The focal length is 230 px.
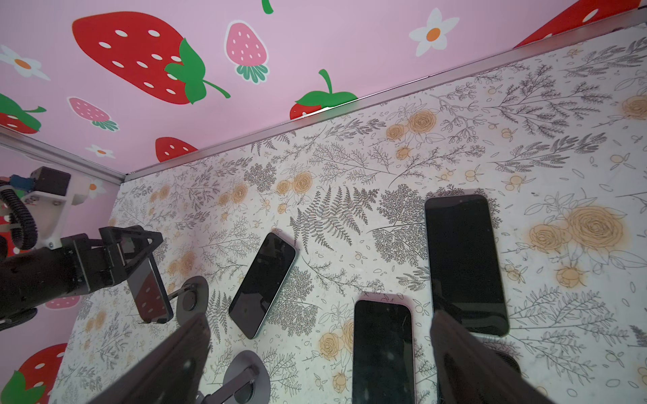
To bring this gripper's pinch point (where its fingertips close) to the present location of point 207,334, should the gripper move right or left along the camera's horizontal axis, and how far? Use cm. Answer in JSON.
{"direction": "left", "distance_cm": 4.8}

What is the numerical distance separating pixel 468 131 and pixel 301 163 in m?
0.271

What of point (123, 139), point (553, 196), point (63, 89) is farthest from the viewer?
point (123, 139)

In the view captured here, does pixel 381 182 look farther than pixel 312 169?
No

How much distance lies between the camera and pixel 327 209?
1.228ft

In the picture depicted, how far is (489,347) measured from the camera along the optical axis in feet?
0.788

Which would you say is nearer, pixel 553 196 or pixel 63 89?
pixel 553 196

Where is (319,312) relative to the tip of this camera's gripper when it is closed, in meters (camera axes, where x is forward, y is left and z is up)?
(0.231, 0.001, -0.103)

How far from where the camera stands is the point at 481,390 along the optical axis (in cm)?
6.7

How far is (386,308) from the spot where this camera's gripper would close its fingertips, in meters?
0.219

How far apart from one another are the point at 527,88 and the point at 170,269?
688mm

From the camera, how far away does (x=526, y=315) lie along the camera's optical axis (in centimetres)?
23.7

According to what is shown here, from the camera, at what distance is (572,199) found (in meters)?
0.251

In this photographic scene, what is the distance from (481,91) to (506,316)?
0.925 ft

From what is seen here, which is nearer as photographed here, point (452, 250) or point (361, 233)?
point (452, 250)

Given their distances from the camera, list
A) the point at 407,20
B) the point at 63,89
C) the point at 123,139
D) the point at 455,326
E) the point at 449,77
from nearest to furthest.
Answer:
1. the point at 455,326
2. the point at 407,20
3. the point at 449,77
4. the point at 63,89
5. the point at 123,139

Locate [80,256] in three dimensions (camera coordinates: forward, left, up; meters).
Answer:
(0.239, 0.252, -0.057)

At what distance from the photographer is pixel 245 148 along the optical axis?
51.2cm

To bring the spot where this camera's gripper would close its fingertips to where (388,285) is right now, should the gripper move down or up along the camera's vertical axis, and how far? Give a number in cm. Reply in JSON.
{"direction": "down", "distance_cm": 5.8}

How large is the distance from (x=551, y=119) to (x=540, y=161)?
57 millimetres

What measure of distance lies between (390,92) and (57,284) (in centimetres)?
48.9

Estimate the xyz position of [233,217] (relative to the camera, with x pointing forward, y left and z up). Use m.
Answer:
(0.458, 0.173, -0.036)

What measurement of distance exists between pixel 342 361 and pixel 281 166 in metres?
0.317

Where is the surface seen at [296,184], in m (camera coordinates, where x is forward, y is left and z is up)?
(0.418, 0.043, 0.023)

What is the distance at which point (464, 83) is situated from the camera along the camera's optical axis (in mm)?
346

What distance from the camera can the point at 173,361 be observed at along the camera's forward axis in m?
0.074

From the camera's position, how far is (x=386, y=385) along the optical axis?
260mm
